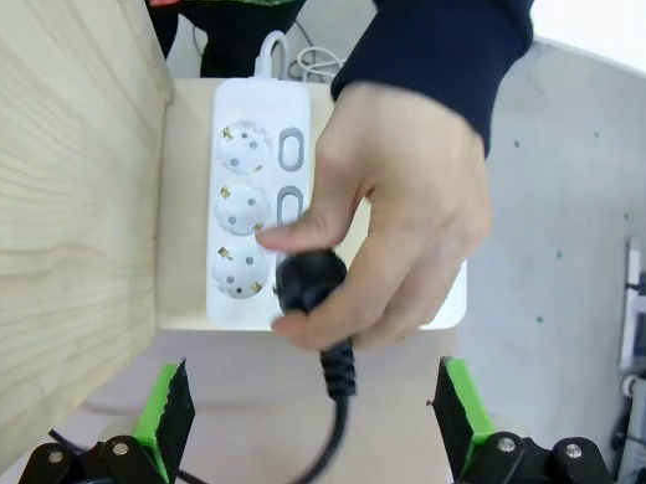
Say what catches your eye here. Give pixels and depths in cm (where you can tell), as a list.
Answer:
- thin black cable [337, 405]
- glossy white power strip [250, 212]: 30.3 cm

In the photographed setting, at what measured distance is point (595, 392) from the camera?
1470 mm

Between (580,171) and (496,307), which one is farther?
(580,171)

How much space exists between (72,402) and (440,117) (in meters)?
0.18

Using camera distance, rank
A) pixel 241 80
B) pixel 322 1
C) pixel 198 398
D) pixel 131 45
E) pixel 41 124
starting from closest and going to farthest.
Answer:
1. pixel 41 124
2. pixel 131 45
3. pixel 241 80
4. pixel 198 398
5. pixel 322 1

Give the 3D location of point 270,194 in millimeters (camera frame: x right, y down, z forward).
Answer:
(-36, -33, 305)

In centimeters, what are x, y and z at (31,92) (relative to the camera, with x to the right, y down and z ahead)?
(-8.9, -4.6, 11.3)

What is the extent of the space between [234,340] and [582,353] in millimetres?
1546

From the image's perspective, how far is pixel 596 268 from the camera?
1504 millimetres

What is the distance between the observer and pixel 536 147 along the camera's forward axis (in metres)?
1.49

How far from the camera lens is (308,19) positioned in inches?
53.35

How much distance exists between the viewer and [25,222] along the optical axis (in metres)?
0.12

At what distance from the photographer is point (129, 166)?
240 mm

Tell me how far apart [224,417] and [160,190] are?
20.5 cm

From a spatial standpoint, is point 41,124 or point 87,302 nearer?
point 41,124

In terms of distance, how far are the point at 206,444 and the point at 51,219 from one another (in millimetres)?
304

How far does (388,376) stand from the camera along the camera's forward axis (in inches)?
15.87

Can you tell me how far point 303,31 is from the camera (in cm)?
134.8
